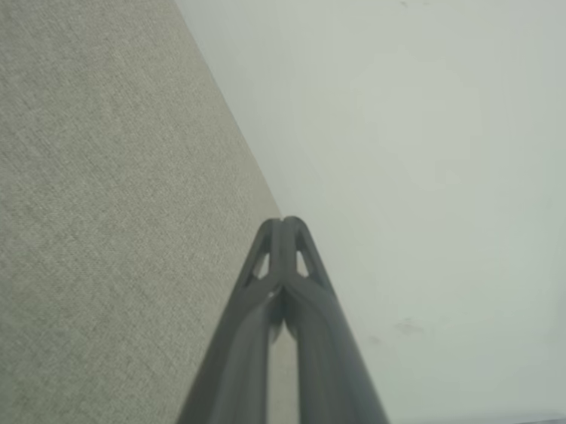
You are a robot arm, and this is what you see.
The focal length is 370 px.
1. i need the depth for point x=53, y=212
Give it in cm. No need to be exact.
18
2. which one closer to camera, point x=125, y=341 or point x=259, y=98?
point x=125, y=341
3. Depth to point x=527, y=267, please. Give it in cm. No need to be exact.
75
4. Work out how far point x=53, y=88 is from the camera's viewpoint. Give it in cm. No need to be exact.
19
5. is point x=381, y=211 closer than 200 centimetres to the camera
yes
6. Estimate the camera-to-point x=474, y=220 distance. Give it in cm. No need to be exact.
71
